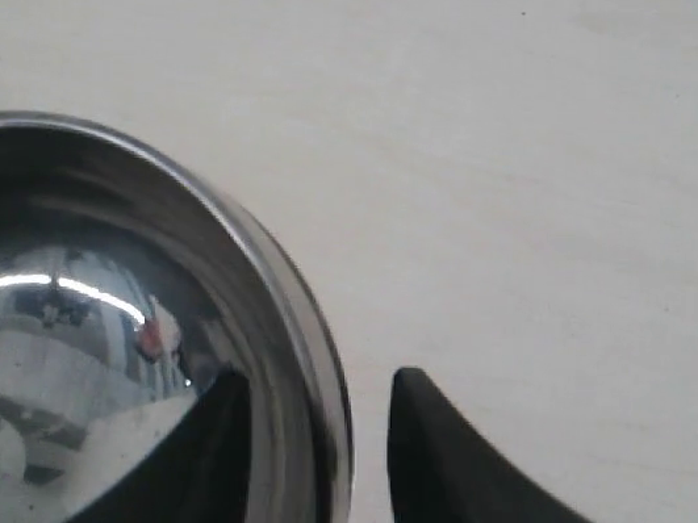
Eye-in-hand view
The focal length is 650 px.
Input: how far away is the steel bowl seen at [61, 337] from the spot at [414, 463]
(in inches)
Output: About 3.7 in, straight-line.
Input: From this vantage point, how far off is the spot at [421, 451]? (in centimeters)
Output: Around 9.1 cm.
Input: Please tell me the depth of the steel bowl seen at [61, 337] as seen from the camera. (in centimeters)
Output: I'd say 15.0 cm.
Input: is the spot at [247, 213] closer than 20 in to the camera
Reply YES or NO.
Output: YES
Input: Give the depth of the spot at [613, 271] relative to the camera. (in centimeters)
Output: 20.1 cm.
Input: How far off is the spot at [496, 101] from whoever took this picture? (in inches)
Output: That's 8.2 in.
